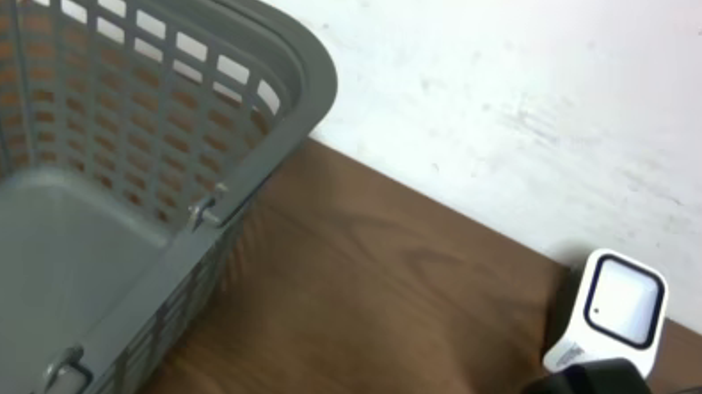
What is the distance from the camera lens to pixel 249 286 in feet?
1.86

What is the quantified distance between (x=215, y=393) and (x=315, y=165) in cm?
31.2

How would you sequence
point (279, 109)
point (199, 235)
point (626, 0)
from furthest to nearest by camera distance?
point (626, 0) → point (279, 109) → point (199, 235)

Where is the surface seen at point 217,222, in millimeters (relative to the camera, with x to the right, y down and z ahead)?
(-62, 12, 262)

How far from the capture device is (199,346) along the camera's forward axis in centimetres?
50.9

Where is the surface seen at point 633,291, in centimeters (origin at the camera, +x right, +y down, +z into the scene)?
(27.9, 9.6, 60.9)

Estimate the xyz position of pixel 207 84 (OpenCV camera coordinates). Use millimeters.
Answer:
(-106, -82, 419)

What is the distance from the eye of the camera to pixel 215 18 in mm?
388

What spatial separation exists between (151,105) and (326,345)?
0.27 metres

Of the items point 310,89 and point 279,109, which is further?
point 279,109

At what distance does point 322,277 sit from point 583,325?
25.8 cm

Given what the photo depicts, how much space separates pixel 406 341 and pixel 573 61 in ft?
1.01

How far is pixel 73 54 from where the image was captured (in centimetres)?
46.0

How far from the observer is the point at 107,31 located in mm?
439

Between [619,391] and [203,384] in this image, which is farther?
[203,384]

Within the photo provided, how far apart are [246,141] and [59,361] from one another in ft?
0.83

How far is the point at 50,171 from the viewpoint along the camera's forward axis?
54.0 cm

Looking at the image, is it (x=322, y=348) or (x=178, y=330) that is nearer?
(x=178, y=330)

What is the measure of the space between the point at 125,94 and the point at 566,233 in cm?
50.5

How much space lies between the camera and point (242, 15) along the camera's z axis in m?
0.38

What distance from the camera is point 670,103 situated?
0.57 metres

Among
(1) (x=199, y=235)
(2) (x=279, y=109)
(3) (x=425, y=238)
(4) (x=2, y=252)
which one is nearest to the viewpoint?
(1) (x=199, y=235)

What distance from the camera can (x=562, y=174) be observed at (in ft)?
2.13
